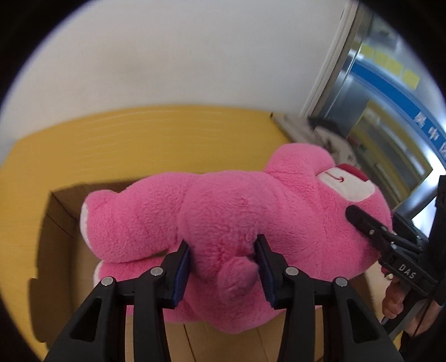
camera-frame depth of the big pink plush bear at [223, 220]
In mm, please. Around 98 millimetres
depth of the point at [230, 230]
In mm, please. Around 98 millimetres
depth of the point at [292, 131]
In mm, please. Around 528 millimetres
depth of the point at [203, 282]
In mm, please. Around 98 millimetres
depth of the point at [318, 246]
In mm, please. Around 118 millimetres
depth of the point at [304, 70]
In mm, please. Around 530 millimetres
